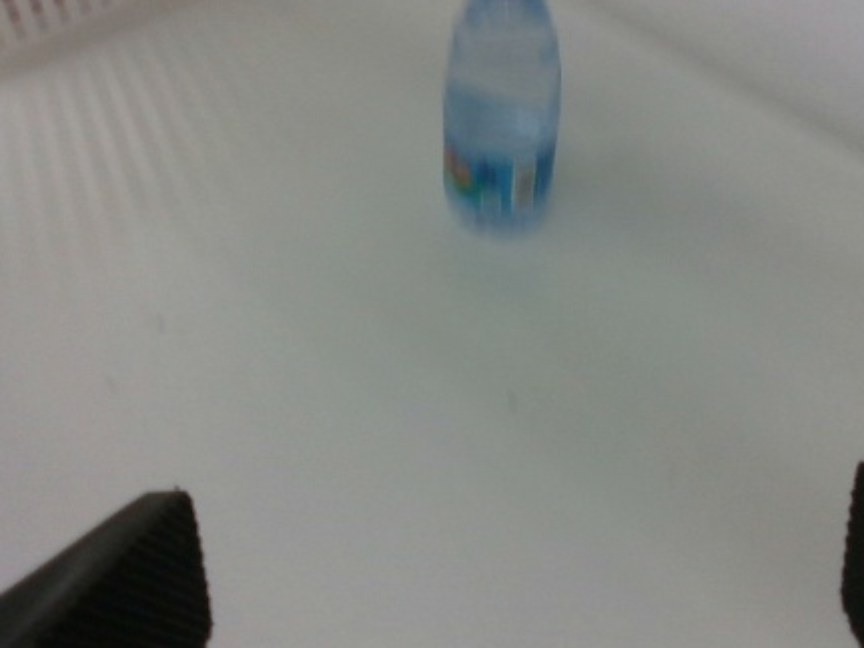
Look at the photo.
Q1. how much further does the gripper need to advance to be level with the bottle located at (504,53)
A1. 367 millimeters

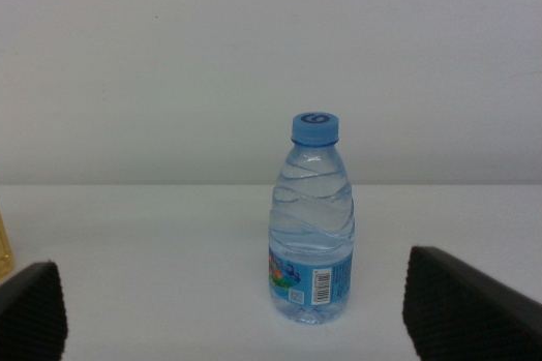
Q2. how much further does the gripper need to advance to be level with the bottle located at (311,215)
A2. 203 millimeters

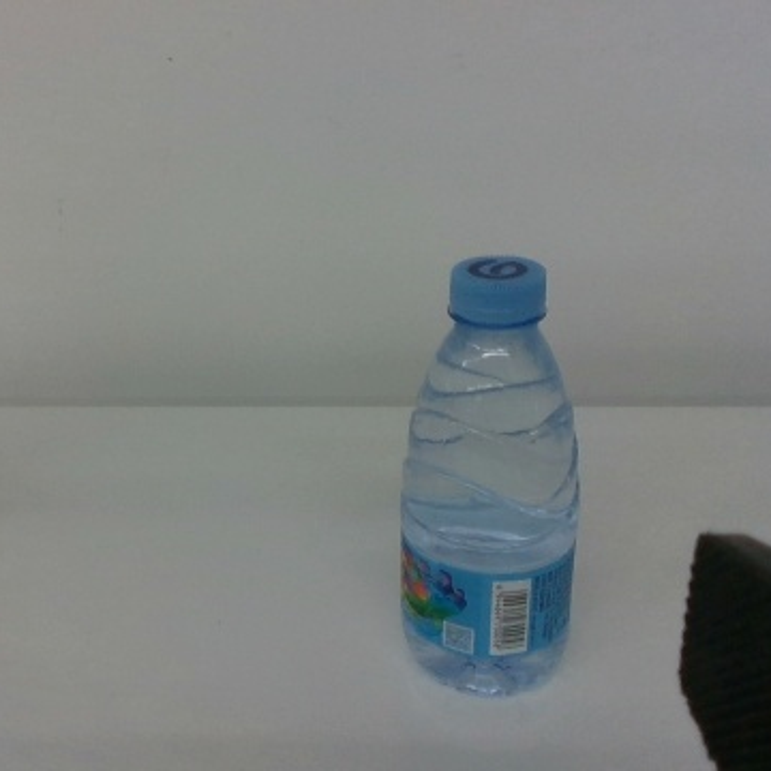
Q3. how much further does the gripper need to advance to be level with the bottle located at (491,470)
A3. 203 millimeters

